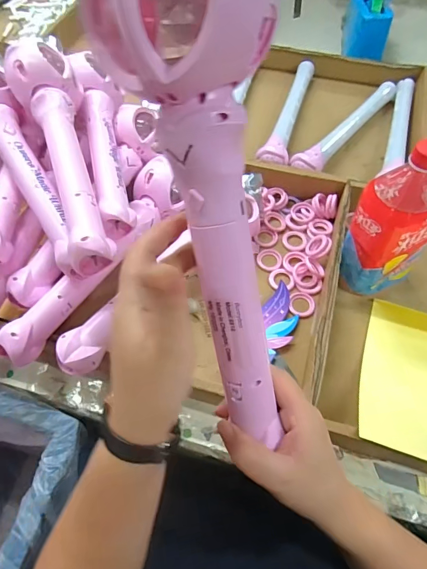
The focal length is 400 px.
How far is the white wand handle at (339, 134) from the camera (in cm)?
70.8
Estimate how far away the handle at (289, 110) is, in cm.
73.2
